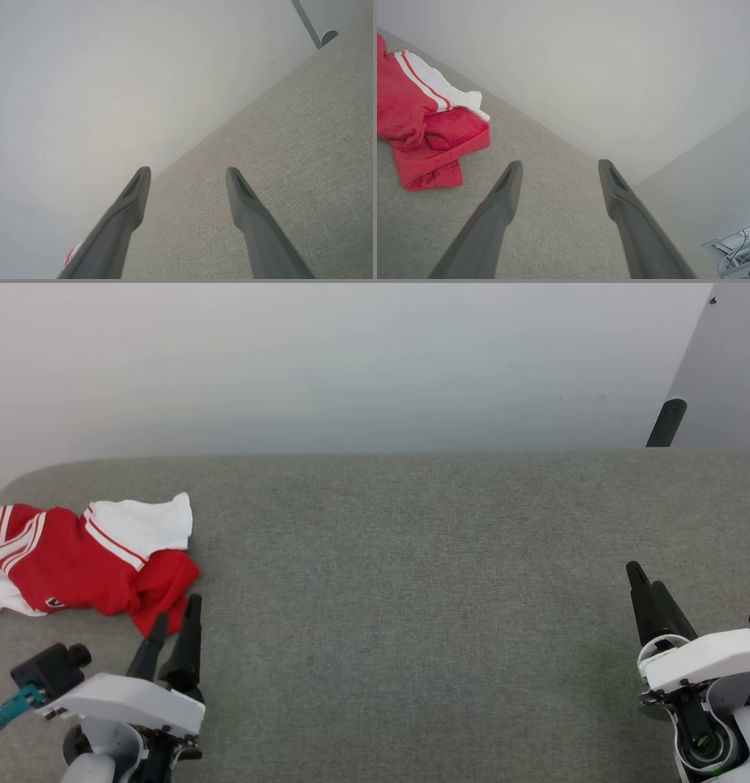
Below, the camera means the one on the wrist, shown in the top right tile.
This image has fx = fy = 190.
Can you tell how far the spot at (684,96) is from the camera, in centimetres?

58.7 cm

At what distance from the camera does the spot at (387,125) appear, in centimetres?

15.8 cm

Could you tell me how far apart the spot at (621,18) and the spot at (733,144) really are, in centimetres?

65.7 cm

Estimate the distance between the camera and the spot at (621,18). In centimetres, please.

44.7 cm

Who's closer to the camera, the spot at (733,144) or the spot at (729,88)?

the spot at (729,88)

Does the spot at (738,26) fall at a range of less than 20 cm from the camera?

no

What depth does the camera see the spot at (657,66) at, in centimetres?

52.6 cm

